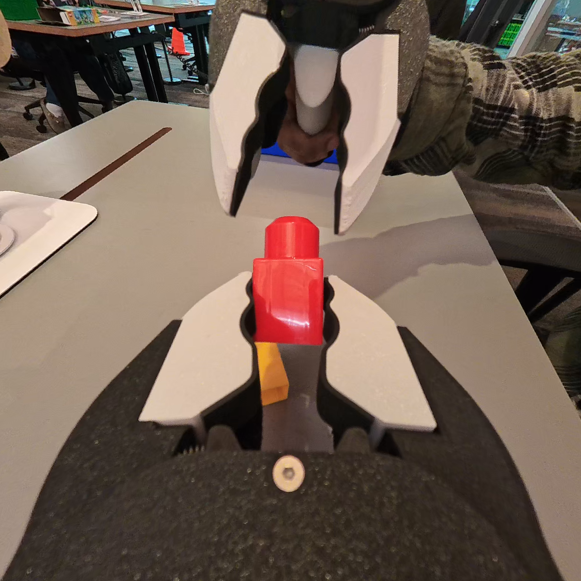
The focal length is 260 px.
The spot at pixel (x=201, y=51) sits 131 in from the camera.
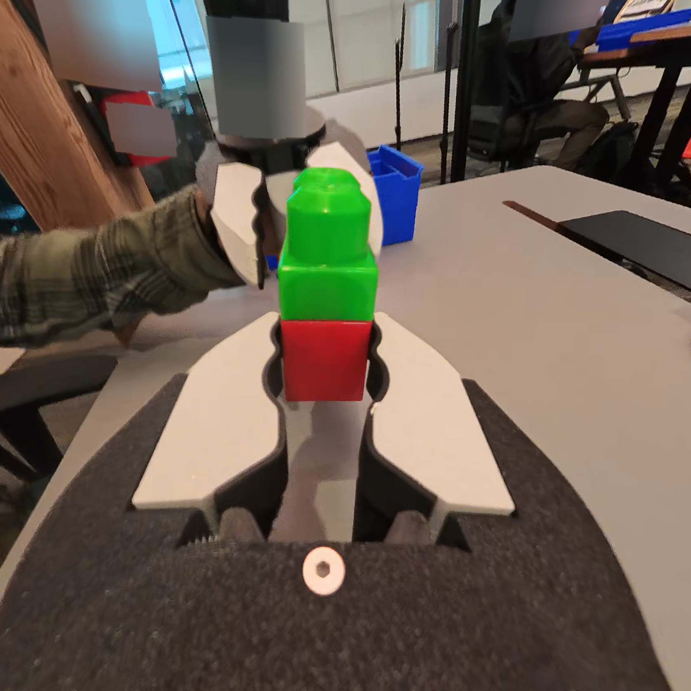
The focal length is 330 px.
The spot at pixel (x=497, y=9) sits 72 in from the camera.
